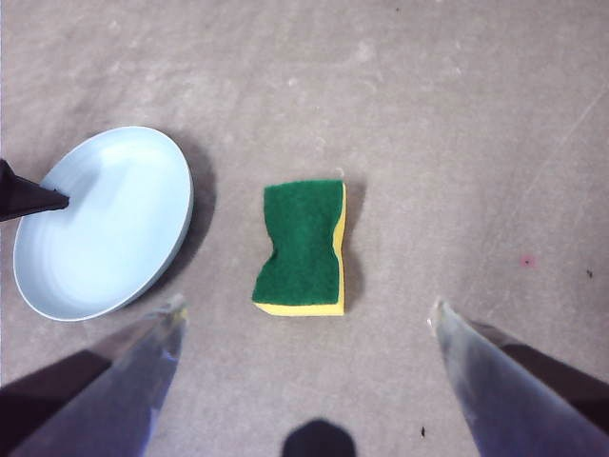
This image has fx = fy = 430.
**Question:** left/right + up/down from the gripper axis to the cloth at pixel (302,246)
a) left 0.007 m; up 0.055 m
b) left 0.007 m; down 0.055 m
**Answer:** b)

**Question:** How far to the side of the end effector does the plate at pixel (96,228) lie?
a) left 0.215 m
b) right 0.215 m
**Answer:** a)

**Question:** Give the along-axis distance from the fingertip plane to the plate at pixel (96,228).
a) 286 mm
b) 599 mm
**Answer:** a)

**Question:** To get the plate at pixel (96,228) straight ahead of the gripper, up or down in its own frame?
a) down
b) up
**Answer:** a)

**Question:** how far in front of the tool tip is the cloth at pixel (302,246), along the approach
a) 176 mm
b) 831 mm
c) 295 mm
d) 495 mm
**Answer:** a)

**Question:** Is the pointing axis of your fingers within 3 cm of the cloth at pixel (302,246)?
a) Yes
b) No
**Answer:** b)

